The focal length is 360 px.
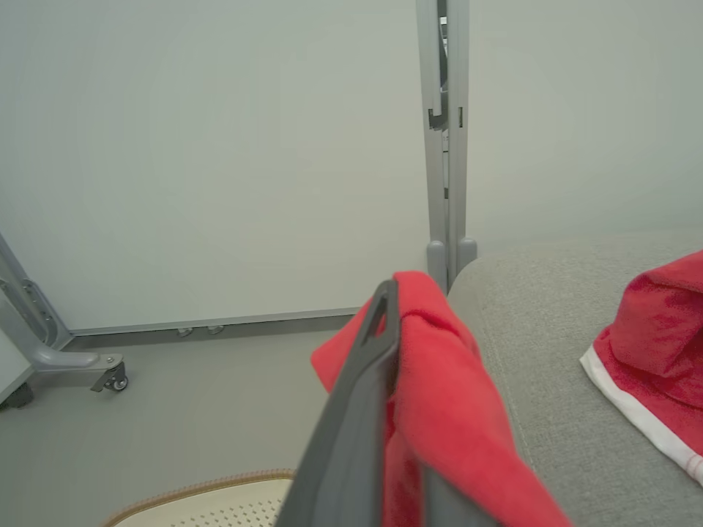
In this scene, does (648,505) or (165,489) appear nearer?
(648,505)

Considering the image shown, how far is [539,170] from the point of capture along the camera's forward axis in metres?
0.666

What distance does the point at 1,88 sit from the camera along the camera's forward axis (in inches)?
27.18

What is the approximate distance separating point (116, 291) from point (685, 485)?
3.434ft

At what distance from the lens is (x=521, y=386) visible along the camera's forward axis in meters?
0.296

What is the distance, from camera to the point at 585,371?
0.908 feet

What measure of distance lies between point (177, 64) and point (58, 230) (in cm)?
47.4

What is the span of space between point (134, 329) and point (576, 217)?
1.087 m

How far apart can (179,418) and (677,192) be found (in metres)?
1.121

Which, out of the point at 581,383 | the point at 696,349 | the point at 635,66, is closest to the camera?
the point at 696,349

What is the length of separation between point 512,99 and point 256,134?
47.2 cm

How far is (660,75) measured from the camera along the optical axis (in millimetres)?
560

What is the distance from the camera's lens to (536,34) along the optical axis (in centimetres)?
56.0

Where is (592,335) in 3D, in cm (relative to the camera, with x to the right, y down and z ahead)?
(21.6, 6.5, 30.2)

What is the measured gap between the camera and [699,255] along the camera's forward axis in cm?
20.4

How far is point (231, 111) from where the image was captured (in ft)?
2.216

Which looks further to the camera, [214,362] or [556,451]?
[214,362]

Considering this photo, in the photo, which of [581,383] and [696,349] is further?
[581,383]

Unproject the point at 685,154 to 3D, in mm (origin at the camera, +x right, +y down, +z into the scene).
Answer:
(645, -213, 616)

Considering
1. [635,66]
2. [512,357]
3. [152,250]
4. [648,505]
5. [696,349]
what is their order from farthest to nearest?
[152,250]
[635,66]
[512,357]
[696,349]
[648,505]

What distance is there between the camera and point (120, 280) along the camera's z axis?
891 millimetres

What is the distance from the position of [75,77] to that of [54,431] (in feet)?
2.345

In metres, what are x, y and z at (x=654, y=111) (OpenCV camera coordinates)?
(0.551, -0.279, 0.588)
